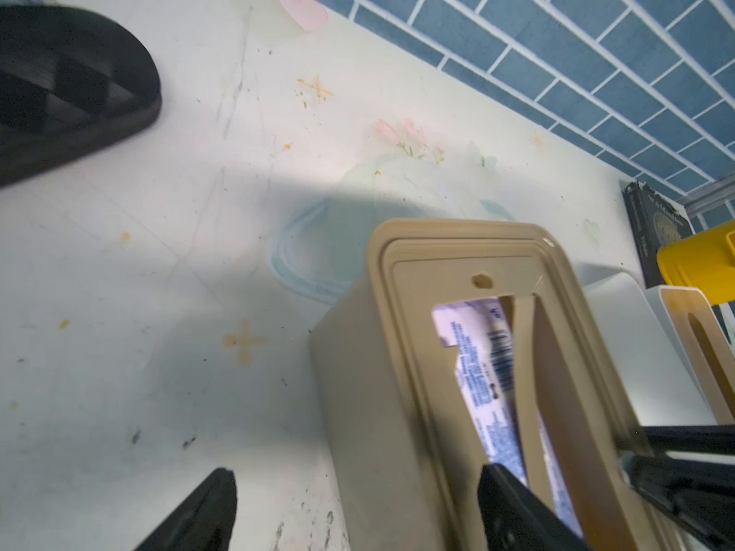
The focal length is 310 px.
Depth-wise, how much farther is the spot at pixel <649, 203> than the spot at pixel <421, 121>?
By about 171 millimeters.

